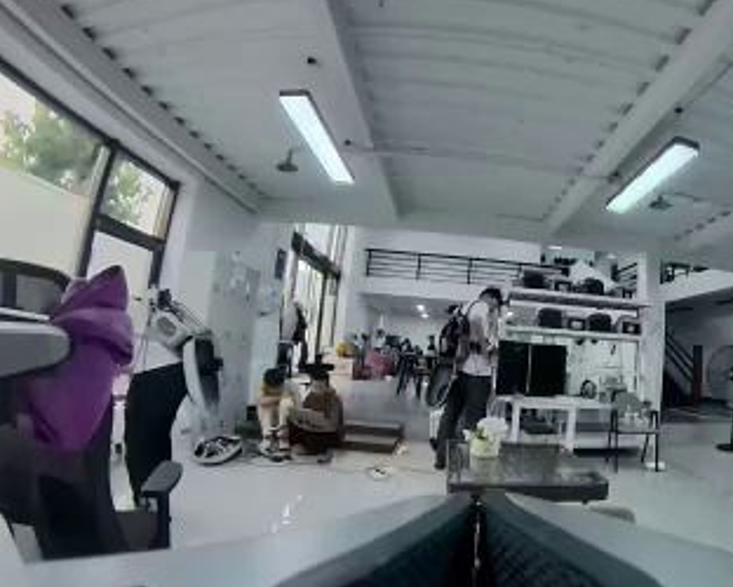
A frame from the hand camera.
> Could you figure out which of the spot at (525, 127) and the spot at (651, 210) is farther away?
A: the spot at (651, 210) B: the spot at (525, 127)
A
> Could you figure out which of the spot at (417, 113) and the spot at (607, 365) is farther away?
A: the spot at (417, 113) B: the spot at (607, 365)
B
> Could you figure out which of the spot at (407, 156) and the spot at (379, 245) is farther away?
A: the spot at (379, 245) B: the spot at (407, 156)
A
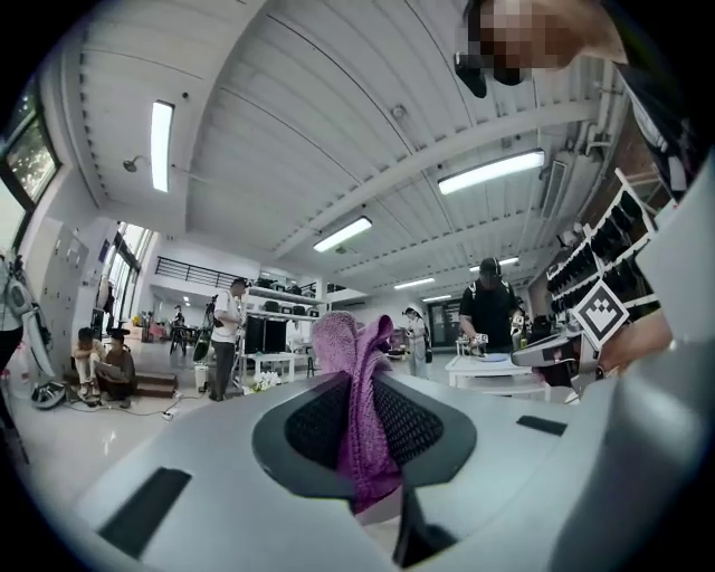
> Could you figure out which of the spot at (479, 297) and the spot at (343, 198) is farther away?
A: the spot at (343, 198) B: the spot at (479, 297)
A
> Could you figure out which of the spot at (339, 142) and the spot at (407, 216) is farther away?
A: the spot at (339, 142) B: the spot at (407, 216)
B
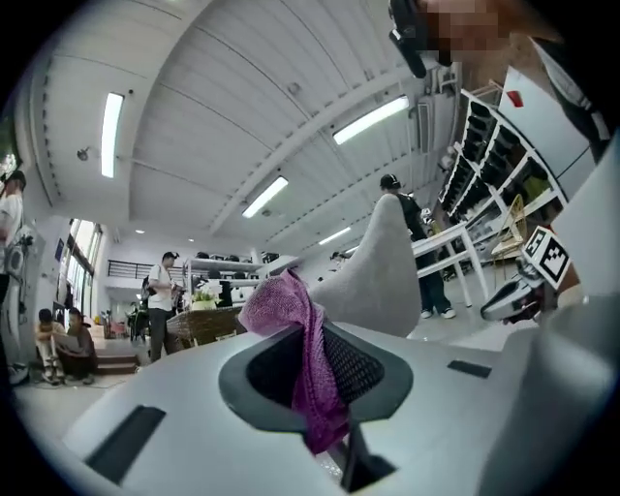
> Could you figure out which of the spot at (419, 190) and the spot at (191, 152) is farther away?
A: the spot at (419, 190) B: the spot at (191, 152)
A
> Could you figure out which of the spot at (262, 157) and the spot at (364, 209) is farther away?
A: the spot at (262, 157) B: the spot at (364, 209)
B
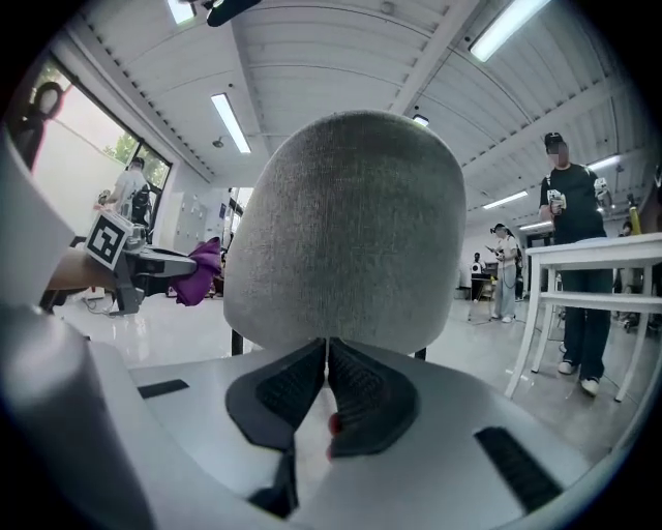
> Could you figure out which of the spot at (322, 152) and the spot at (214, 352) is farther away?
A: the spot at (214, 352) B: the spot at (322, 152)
A
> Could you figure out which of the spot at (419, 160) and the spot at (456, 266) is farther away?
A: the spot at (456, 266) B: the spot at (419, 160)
A
